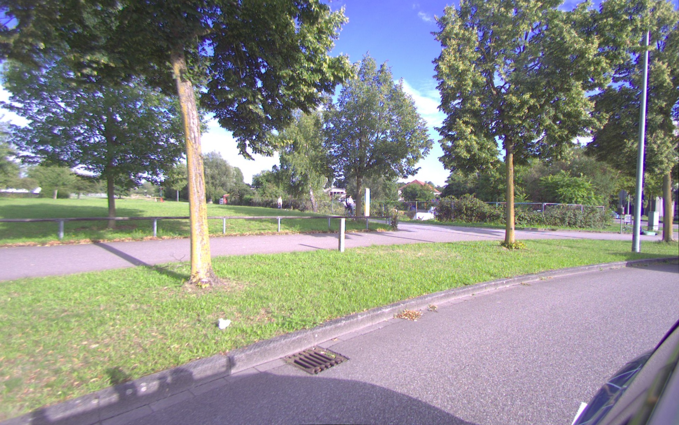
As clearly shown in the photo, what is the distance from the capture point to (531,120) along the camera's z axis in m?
10.8

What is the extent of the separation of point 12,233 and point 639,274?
16845 millimetres

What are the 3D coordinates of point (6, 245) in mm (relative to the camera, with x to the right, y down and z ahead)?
(-8016, 870, 8558)

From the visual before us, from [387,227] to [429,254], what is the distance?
690cm

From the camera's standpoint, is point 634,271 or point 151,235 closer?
point 634,271

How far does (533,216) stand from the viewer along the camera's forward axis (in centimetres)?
2778

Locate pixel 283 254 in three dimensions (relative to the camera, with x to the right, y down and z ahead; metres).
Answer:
(-1.30, 1.10, 8.86)

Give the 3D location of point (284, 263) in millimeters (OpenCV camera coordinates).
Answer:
(-1107, 1174, 7753)

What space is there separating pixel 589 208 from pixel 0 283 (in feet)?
113

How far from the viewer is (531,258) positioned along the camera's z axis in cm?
938

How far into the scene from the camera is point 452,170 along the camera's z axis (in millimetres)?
10790

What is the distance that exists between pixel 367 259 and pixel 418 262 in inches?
49.3

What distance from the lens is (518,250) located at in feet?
34.8

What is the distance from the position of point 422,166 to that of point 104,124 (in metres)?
13.1

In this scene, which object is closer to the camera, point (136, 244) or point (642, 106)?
point (136, 244)

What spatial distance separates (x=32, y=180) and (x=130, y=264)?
9306 cm

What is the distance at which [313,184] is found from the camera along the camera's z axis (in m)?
38.4

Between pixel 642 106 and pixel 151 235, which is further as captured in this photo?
pixel 642 106

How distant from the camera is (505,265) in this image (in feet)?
27.0

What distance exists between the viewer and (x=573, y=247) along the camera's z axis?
1326 cm

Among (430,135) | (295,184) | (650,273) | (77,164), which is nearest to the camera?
(650,273)

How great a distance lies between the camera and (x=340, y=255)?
8992mm

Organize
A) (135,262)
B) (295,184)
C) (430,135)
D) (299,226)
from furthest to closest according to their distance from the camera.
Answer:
(295,184), (430,135), (299,226), (135,262)
